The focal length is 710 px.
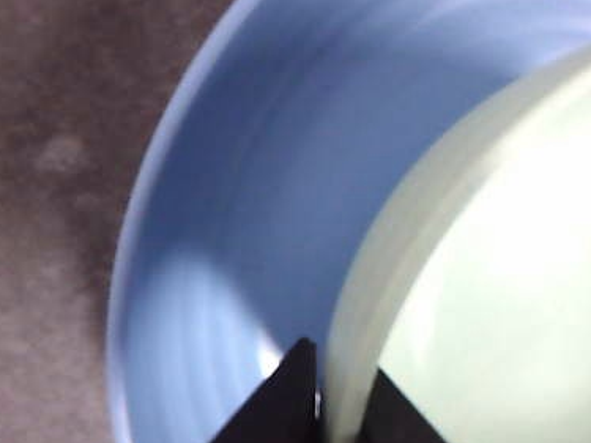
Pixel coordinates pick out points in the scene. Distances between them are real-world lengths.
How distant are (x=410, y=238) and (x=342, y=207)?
64 millimetres

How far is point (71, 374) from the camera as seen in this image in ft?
0.507

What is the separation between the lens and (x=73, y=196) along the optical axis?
0.146 metres

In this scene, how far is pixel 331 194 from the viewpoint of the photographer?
0.152 meters

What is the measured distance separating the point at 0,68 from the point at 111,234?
0.038m

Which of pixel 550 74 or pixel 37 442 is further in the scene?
pixel 37 442

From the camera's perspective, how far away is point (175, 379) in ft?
0.468

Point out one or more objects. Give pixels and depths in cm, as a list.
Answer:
- plate (284, 139): 14.4 cm

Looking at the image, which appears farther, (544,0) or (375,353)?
(544,0)

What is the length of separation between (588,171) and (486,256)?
0.028 metres

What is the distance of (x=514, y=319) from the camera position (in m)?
0.160

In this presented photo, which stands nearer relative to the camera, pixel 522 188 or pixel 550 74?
pixel 550 74

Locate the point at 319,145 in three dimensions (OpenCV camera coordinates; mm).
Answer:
(5, -16, 148)

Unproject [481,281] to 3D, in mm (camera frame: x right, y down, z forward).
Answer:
(41, 13, 155)

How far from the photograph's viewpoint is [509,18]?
0.494 feet

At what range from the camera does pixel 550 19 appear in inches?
6.00

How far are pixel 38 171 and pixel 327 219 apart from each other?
59 mm

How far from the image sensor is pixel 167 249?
0.134m
